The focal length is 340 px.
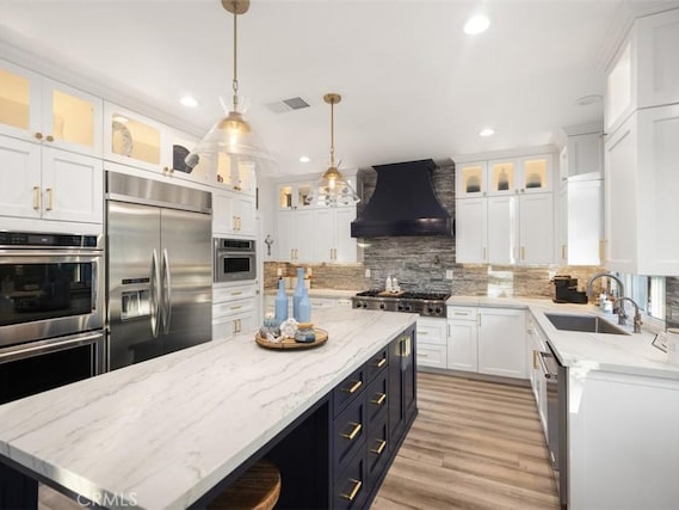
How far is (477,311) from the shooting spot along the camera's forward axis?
3916 mm

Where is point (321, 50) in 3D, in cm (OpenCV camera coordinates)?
(-11, -123, 207)

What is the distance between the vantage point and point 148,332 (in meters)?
2.81

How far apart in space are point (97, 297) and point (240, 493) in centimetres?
198

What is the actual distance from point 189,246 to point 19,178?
1.30 meters

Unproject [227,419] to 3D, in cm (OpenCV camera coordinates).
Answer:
(-35, 52, 108)

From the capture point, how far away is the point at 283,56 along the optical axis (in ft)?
7.01

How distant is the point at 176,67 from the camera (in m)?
2.26

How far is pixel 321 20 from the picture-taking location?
1818mm

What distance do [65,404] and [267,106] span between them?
242 cm

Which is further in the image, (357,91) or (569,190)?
(569,190)

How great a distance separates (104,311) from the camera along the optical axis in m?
2.53

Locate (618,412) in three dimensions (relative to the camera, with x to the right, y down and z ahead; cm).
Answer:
(136, 77, 169)

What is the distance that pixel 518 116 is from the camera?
3.06m

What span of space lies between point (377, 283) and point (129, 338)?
3.27 m

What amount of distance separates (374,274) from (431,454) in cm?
290

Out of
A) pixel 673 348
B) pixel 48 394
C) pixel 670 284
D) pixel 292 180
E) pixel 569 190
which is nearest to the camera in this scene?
pixel 48 394

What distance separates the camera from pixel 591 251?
3.30 m

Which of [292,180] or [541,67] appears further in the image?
[292,180]

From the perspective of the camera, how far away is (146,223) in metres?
2.82

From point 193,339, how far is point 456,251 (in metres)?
3.21

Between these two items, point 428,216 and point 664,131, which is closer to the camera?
point 664,131

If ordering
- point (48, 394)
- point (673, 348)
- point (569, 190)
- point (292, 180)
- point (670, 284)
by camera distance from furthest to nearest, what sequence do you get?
point (292, 180) > point (569, 190) > point (670, 284) > point (673, 348) > point (48, 394)
